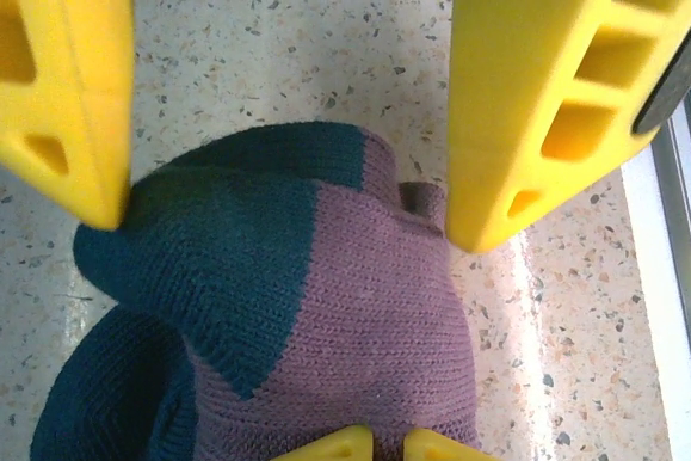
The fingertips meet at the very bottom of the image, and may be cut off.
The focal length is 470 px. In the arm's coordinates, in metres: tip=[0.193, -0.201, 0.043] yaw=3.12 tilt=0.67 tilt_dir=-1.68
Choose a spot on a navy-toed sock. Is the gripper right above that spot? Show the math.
Navy-toed sock: at (310, 323)
Where the gripper would land: (380, 435)
Gap right in the picture: about -0.015 m
Gap up in the picture: about 0.025 m
Picture right, in the arm's axes = (cos(yaw), sin(yaw)) = (cos(3.12), sin(3.12)) = (-1.000, 0.022)
Picture up, in the arm's axes = (-sin(yaw), cos(yaw)) = (-0.022, -1.000)
Move = gap right * picture right + gap up * picture up = -0.015 * (-1.000, 0.022) + 0.025 * (-0.022, -1.000) = (0.014, -0.025) m
New position = tip + move = (0.193, -0.201) + (0.014, -0.025) = (0.207, -0.226) m
Distance to move = sqrt(0.014^2 + (-0.025)^2) = 0.029 m
Lined up (within 0.02 m)? 0.029 >= 0.02, so no
